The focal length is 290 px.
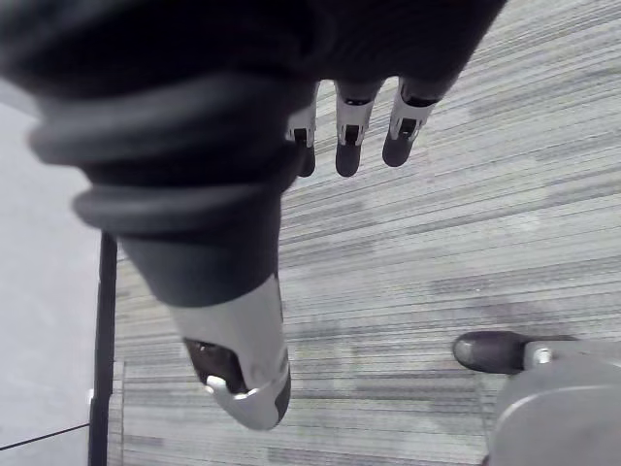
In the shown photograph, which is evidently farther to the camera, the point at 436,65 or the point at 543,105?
the point at 543,105

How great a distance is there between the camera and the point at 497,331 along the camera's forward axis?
0.520 meters

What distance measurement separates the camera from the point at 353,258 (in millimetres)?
651

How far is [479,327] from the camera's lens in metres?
0.531

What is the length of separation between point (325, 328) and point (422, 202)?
34.2 centimetres

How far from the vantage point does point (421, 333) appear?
0.566m

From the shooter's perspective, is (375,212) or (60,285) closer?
(375,212)

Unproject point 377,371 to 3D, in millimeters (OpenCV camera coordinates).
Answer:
(150, 256, 585)

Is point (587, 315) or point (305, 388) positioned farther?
point (305, 388)

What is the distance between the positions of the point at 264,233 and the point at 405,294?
58.6 centimetres

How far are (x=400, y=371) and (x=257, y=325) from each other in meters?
0.592

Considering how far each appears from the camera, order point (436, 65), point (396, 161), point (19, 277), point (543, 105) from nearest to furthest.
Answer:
point (436, 65), point (396, 161), point (543, 105), point (19, 277)

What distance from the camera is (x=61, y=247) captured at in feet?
2.781

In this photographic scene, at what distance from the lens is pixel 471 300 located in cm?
54.4

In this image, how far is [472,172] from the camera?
1.931 feet

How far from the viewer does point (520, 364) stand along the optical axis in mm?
479

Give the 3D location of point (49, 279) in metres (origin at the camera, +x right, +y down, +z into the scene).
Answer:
(-0.706, 0.099, 0.810)

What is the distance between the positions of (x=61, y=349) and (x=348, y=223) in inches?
34.02

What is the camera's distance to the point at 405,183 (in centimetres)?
63.7

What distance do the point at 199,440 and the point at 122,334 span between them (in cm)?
42.8

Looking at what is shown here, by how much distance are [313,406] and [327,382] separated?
60mm

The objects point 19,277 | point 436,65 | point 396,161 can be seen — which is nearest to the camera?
point 436,65

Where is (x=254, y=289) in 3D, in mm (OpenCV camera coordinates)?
(-10, 9, 59)
